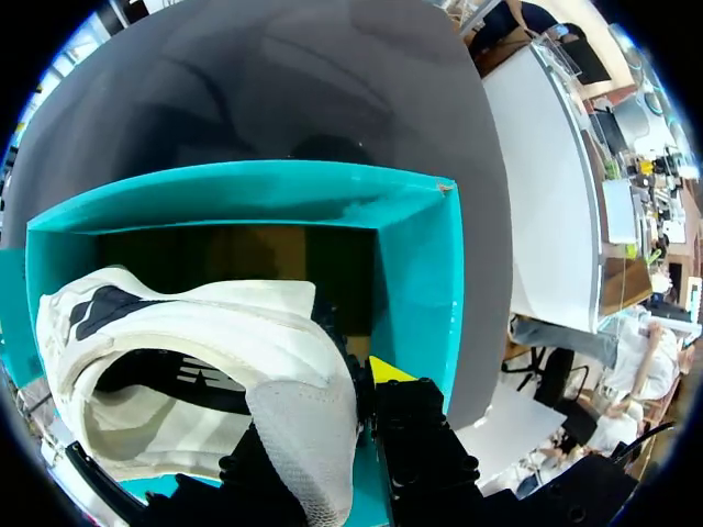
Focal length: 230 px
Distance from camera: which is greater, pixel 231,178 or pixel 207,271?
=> pixel 207,271
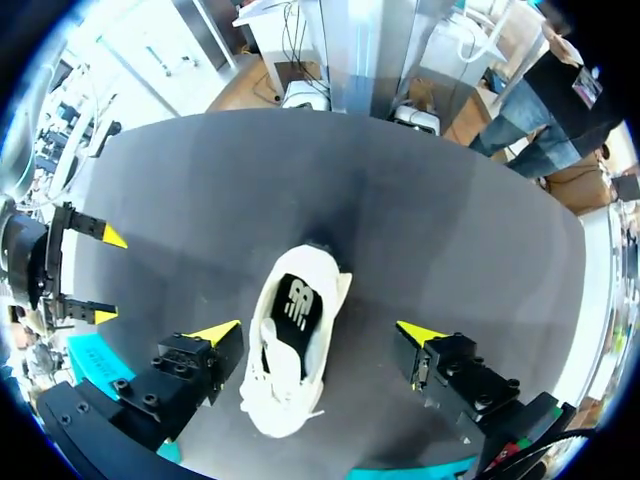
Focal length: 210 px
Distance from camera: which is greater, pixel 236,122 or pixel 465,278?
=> pixel 236,122
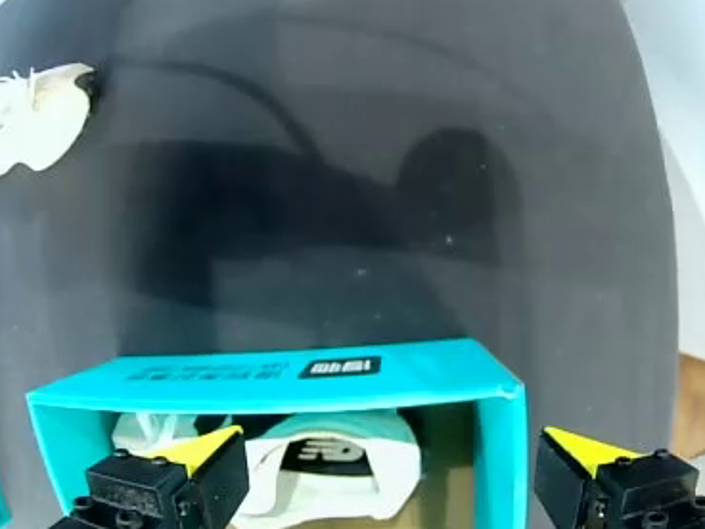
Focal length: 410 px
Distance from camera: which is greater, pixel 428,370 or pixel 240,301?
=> pixel 240,301
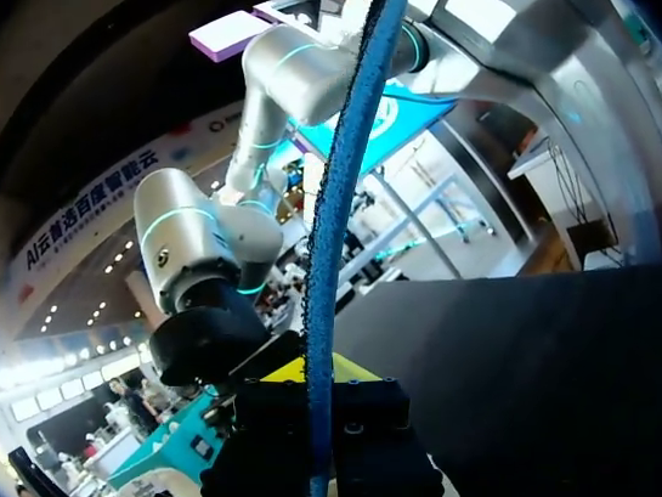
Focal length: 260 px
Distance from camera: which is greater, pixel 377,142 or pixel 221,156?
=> pixel 221,156
